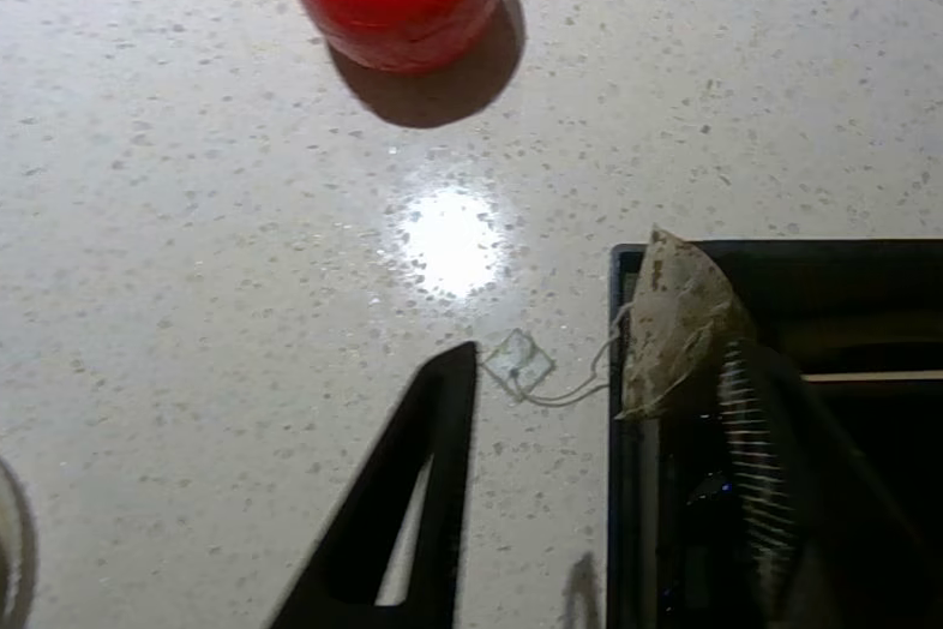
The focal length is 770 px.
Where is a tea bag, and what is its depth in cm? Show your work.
Location: (691, 318)
Endpoints: (684, 403), (698, 247)
Apparent span = √((698 − 684)² + (403 − 247)²) = 157 px
Actual span ≈ 3.8 cm
Distance from the camera = focal length × actual span ÷ apparent span = 770 × 3.8 ÷ 157 = 18.6 cm
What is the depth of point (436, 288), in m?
0.296
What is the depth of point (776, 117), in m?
0.297
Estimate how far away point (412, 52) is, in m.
0.266
